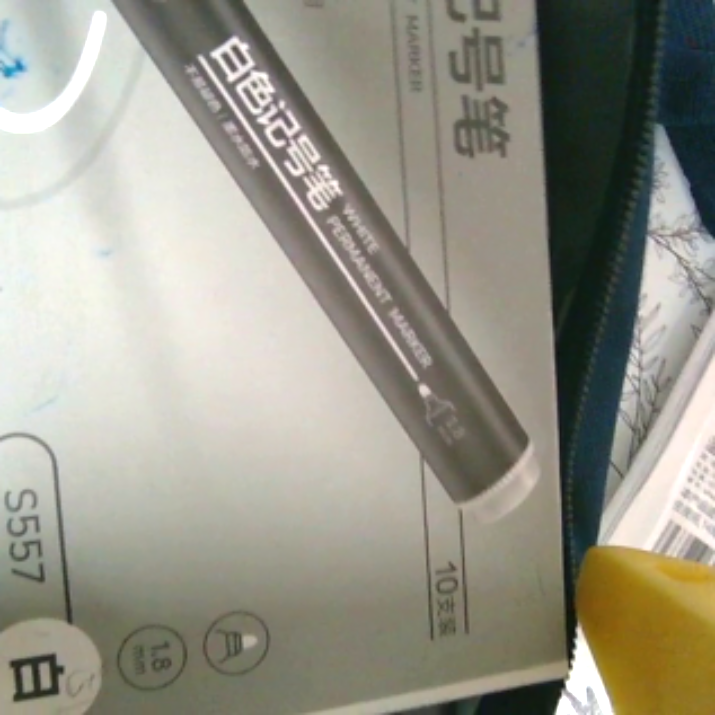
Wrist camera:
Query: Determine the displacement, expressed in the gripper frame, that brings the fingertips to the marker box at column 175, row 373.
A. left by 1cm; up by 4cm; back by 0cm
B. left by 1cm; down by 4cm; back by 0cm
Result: A
